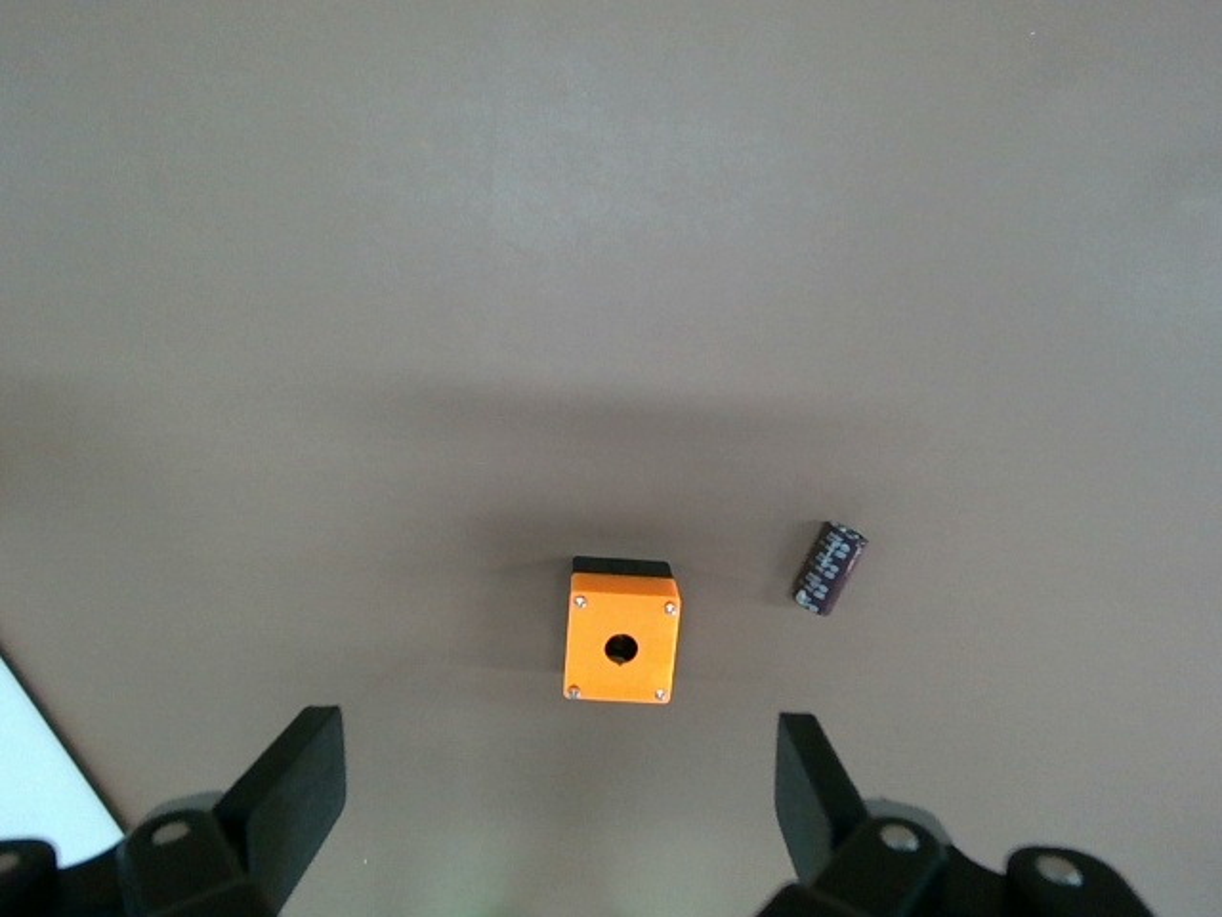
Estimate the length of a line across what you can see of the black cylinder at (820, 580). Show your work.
Physical span ~ 6.6 cm
Edges: (806, 610), (847, 528)
Span in pixels = sqrt((847 - 806)**2 + (610 - 528)**2) = 92 px
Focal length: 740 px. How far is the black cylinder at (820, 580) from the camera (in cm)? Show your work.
Distance = focal length * physical span / span in pixels = 740 * 6.6 / 92 = 53.1 cm
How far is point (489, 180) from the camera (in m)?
0.466
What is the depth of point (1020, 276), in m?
0.493
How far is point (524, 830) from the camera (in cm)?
59.0
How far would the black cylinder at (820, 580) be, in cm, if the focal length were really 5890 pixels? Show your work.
Distance = focal length * physical span / span in pixels = 5890 * 6.6 / 92 = 422.5 cm
